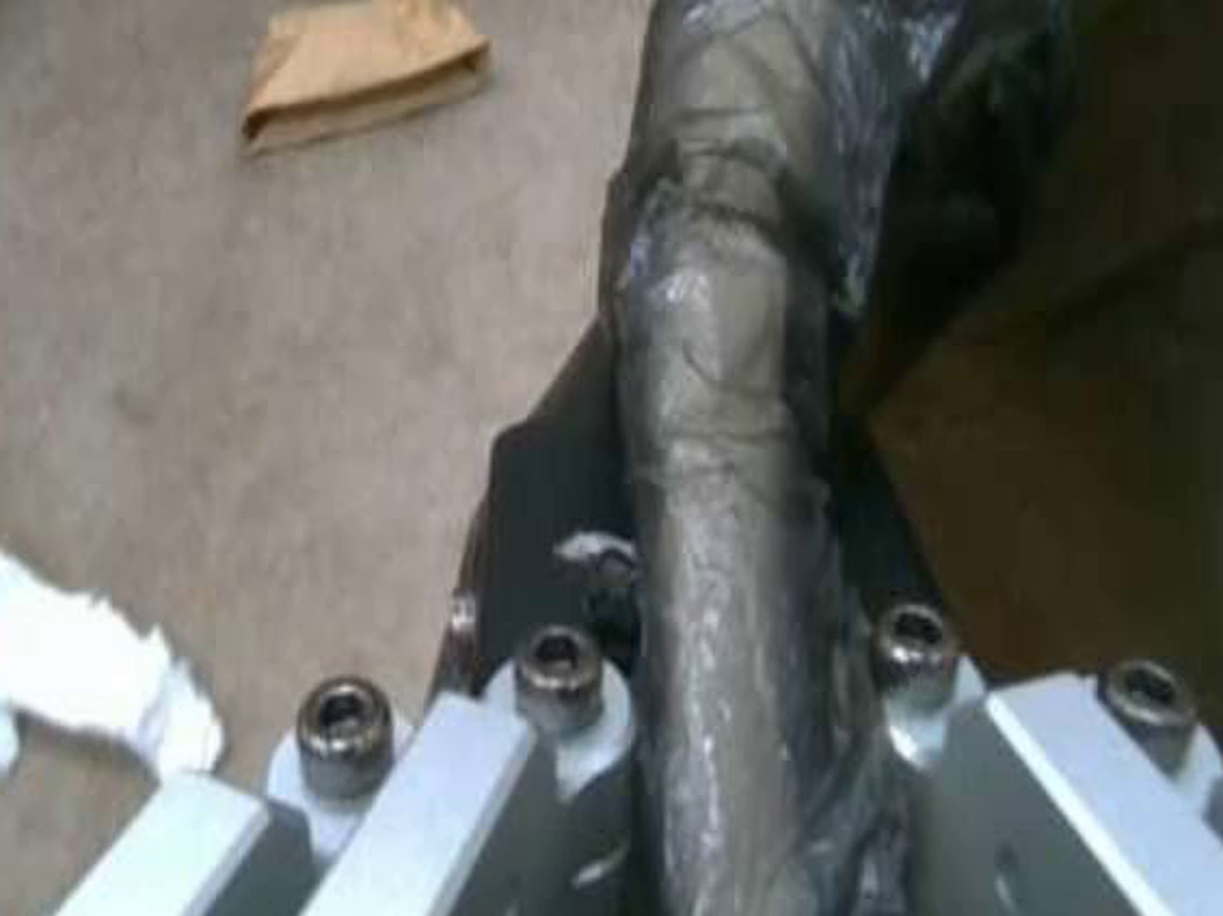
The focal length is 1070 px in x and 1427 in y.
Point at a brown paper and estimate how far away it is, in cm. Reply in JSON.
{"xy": [344, 65], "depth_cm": 82.0}
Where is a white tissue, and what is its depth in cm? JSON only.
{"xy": [33, 649], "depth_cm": 54.4}
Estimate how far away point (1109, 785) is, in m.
0.08
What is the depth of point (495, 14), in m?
0.94
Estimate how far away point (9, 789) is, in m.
0.54
